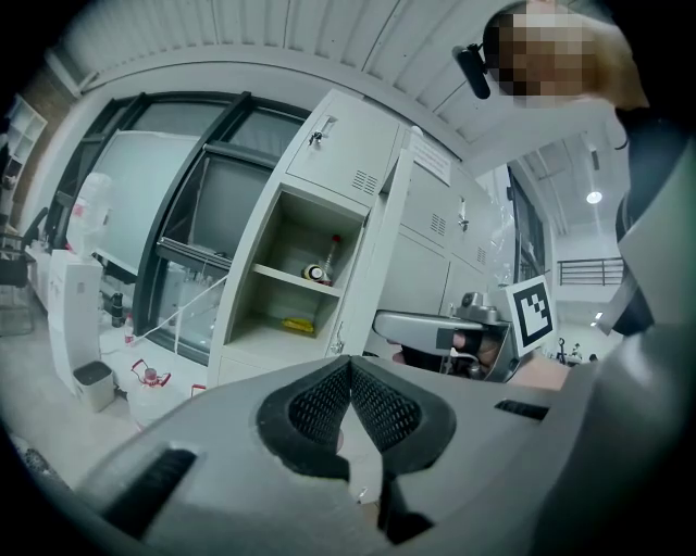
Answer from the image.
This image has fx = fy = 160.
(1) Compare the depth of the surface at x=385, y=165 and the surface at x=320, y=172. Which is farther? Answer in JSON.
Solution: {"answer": "surface at x=385, y=165"}
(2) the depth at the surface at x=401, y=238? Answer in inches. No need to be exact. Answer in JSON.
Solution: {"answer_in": 18}
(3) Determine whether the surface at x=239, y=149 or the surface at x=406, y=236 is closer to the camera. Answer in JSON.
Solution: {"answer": "surface at x=406, y=236"}
